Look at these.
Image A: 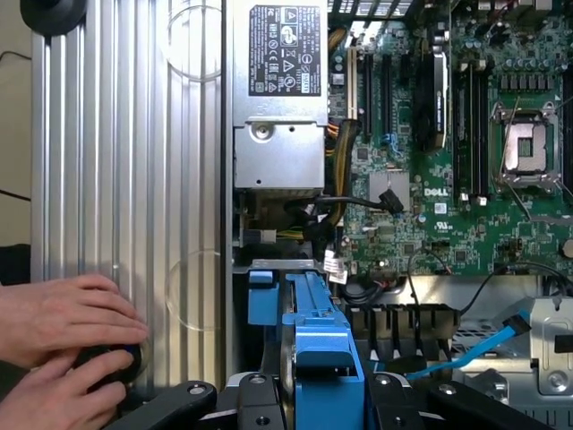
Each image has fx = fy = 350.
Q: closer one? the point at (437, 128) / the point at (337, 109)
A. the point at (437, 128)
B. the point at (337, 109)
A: A
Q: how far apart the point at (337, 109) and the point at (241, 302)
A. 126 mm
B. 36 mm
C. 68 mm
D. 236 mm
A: D
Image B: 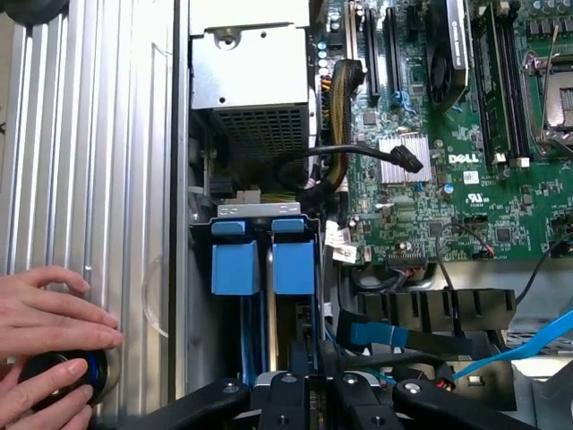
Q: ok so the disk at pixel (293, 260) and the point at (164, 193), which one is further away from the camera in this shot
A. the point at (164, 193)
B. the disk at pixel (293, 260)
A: A
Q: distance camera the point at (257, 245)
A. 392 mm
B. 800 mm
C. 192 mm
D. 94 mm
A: C
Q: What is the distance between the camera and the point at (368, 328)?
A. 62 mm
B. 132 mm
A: B
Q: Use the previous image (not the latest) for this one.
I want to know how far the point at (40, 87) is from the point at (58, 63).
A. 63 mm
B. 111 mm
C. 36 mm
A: C
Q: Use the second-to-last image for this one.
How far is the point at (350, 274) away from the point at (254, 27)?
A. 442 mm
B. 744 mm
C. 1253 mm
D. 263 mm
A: D
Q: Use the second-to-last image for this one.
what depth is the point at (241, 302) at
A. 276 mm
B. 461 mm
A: A
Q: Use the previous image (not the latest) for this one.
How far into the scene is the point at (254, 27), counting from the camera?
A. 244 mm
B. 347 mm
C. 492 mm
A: A
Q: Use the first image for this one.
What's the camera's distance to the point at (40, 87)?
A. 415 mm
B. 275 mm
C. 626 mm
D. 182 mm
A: A
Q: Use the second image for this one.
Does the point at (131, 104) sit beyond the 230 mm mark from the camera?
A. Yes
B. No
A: A
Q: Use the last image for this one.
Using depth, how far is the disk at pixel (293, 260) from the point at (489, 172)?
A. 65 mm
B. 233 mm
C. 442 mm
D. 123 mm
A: B
